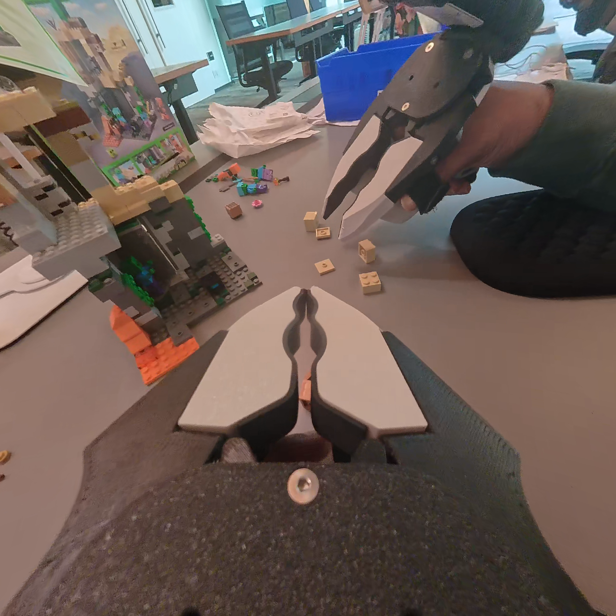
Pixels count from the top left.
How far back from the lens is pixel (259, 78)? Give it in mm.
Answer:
2780 mm or so.
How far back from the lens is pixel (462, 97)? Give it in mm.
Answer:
166 mm or so.
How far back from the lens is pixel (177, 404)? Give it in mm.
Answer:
68 mm or so.
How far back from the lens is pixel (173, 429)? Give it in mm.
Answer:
62 mm or so.
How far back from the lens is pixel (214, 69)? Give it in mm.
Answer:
4817 mm or so.
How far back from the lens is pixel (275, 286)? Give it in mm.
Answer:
257 mm or so.
